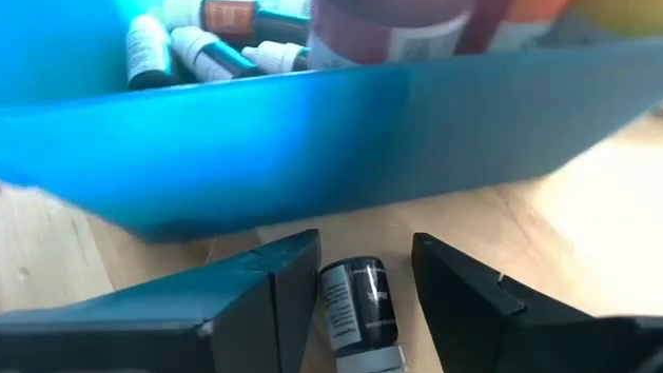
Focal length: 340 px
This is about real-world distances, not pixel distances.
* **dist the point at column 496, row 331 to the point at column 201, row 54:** 0.12 metres
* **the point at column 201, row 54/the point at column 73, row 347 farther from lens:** the point at column 201, row 54
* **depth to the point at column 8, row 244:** 0.10 metres
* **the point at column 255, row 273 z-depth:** 0.06 metres
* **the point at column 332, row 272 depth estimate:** 0.10 metres
